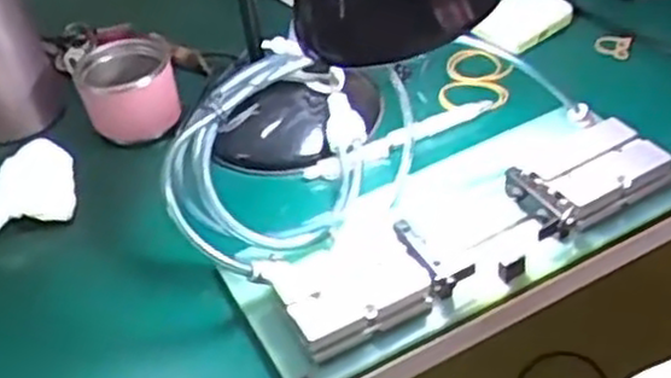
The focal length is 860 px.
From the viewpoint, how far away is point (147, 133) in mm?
650

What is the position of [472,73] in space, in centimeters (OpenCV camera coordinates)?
(10.4, -8.8, 65.3)

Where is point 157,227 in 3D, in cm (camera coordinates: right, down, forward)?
(-11.7, 2.5, 56.9)

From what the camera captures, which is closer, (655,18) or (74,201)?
(74,201)

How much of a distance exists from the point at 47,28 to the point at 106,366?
0.60 metres

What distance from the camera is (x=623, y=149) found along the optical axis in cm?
53.5

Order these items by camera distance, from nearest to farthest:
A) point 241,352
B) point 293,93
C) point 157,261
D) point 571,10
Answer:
point 241,352 < point 157,261 < point 293,93 < point 571,10

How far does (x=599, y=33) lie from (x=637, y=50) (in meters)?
0.04

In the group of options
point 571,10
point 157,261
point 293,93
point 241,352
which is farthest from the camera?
point 571,10

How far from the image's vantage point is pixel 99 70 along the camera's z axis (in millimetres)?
660

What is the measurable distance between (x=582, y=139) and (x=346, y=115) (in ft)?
0.51

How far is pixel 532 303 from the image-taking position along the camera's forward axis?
50.0cm

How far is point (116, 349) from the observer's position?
516 mm

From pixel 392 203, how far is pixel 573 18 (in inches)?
10.66

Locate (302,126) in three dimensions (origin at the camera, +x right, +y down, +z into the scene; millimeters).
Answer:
(-24, -45, 621)

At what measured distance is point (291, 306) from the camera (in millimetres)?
474

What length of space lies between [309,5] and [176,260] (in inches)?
7.39

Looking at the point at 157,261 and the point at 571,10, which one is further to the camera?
the point at 571,10

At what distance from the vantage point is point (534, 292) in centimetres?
49.7

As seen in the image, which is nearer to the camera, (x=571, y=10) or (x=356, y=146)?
(x=356, y=146)

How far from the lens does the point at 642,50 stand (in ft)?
2.17

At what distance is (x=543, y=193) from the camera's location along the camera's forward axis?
510 millimetres

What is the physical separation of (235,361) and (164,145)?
0.23 metres
